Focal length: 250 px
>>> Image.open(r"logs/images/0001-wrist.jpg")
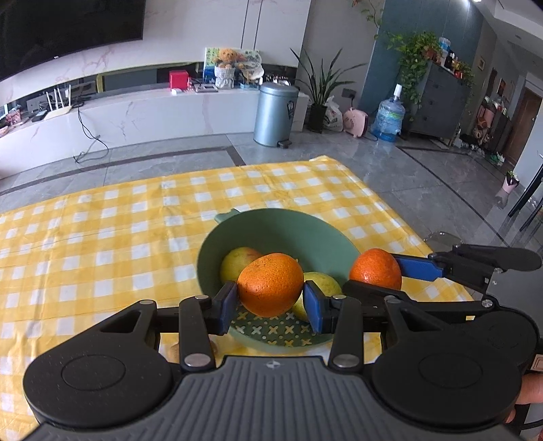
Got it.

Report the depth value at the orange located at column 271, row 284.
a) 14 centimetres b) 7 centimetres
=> a) 14 centimetres
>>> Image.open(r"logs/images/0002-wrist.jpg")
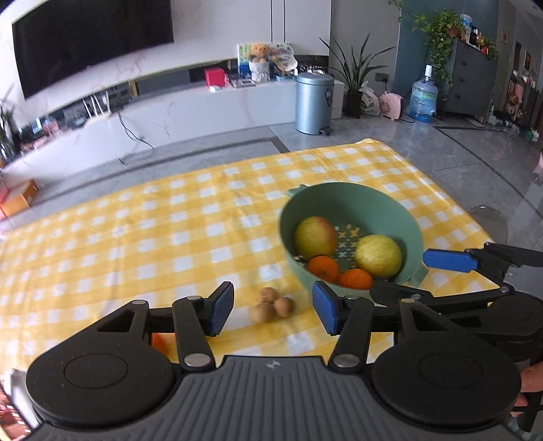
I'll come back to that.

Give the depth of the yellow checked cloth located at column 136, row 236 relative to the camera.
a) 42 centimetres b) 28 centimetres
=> a) 42 centimetres
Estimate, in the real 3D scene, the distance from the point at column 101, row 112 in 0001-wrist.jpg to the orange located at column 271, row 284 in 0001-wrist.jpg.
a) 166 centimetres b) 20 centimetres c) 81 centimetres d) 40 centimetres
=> a) 166 centimetres
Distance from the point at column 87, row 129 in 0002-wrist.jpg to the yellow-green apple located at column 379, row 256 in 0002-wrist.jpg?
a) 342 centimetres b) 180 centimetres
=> b) 180 centimetres
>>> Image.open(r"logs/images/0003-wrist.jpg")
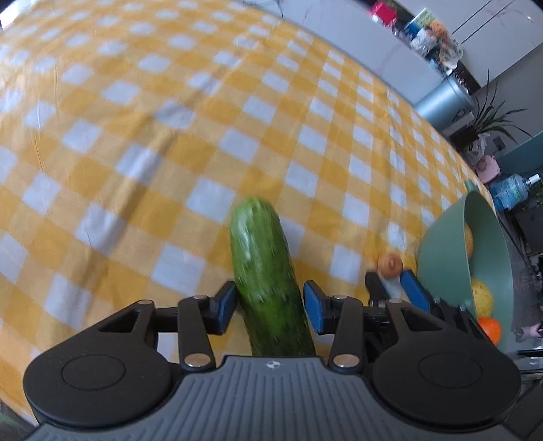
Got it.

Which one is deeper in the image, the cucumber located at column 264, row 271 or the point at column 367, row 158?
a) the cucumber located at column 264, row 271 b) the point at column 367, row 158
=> b) the point at column 367, row 158
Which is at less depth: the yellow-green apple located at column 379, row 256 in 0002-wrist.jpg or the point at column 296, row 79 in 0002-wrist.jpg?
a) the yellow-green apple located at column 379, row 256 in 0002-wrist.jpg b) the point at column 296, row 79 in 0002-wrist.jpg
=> a) the yellow-green apple located at column 379, row 256 in 0002-wrist.jpg
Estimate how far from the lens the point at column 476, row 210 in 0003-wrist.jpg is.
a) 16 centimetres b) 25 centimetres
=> b) 25 centimetres
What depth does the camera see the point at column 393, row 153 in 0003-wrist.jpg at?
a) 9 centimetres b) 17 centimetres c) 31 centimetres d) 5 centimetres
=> c) 31 centimetres
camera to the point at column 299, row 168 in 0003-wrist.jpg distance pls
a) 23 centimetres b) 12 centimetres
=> a) 23 centimetres
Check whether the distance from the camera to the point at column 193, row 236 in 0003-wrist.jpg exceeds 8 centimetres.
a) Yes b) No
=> a) Yes
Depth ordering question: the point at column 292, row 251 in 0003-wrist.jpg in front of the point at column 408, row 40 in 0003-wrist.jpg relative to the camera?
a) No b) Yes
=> b) Yes
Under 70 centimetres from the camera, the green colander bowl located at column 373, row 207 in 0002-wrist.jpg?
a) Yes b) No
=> a) Yes
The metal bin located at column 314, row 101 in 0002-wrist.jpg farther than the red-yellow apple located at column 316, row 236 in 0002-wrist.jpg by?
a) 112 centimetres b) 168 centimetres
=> a) 112 centimetres
